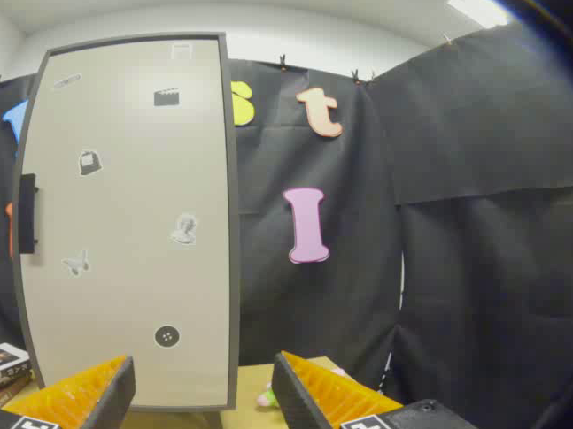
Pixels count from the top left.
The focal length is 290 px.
Which has the lower depth value, pixel x=246, y=125 or the cabinet seen at x=128, y=226? the cabinet seen at x=128, y=226
Let me check the distance from the cabinet seen at x=128, y=226 to pixel x=276, y=297. (Unit: mm) Roughly is fine. 752 mm
Pixel x=327, y=310: more than 2000 mm from the lens or not? Answer yes or no. no
Where along the depth axis is pixel x=170, y=92, counting from the camera, in mm? Roughly is fine. 433 mm
Judging from the image, how far is pixel x=252, y=302 from pixel x=327, y=310, in mm? Roughly is fine. 316 mm
what is distance of pixel x=276, y=297 to the camera
(Unit: mm) Roughly is fine. 1029 mm
From the camera's viewpoint, is pixel x=379, y=249 closer in than pixel x=85, y=152? Answer yes or no. no
